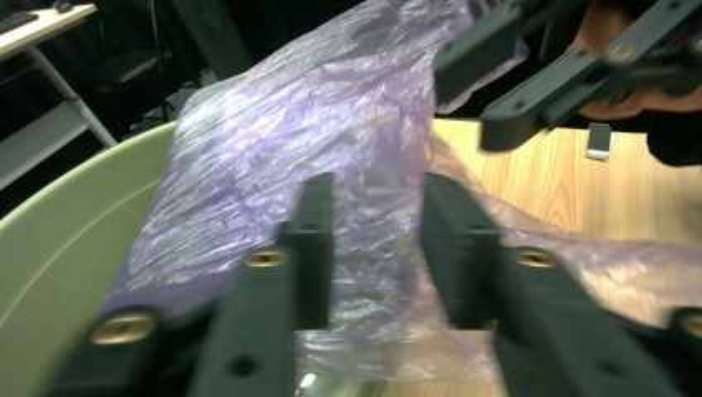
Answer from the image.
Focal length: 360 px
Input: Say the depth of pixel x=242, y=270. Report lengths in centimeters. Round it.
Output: 7cm from the camera.
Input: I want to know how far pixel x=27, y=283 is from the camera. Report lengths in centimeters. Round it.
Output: Depth: 19cm.
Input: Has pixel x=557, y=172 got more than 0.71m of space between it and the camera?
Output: no
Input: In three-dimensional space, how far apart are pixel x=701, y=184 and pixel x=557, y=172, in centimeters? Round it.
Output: It comes to 12cm.
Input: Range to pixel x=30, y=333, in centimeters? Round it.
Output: Close to 19cm.
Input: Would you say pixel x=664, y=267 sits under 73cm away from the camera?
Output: yes
